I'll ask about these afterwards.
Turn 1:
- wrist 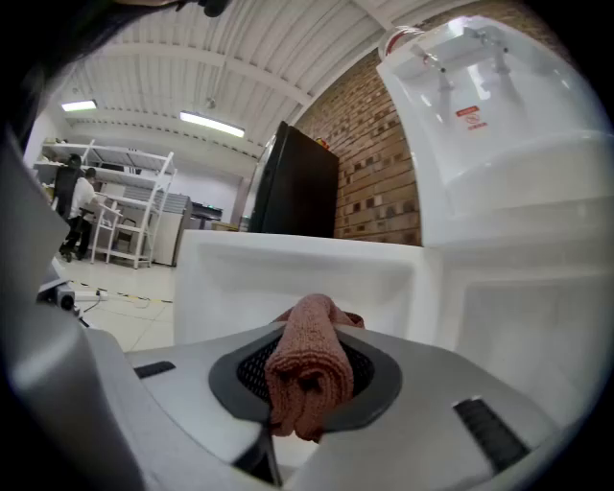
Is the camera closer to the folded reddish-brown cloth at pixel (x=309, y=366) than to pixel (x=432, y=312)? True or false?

true

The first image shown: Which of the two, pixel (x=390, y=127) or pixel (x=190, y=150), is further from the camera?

pixel (x=190, y=150)

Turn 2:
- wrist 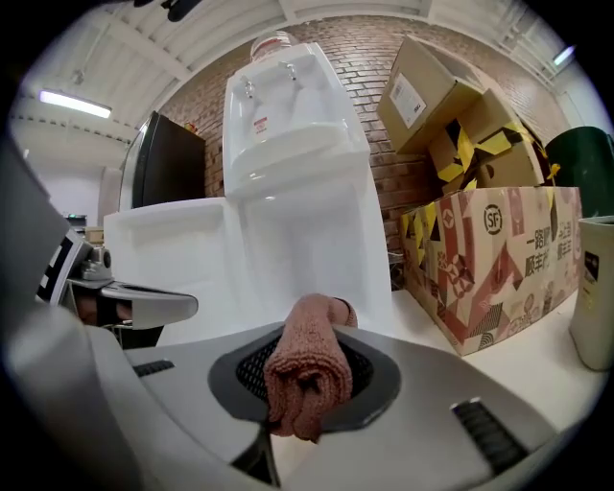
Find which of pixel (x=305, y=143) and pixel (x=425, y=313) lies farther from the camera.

pixel (x=425, y=313)

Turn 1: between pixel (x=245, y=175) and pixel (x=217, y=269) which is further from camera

pixel (x=245, y=175)

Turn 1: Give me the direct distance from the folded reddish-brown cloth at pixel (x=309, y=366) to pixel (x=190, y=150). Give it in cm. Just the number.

397.7

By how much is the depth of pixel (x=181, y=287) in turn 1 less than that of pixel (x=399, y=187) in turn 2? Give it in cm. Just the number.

38.7

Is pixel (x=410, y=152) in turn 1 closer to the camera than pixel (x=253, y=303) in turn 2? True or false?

false

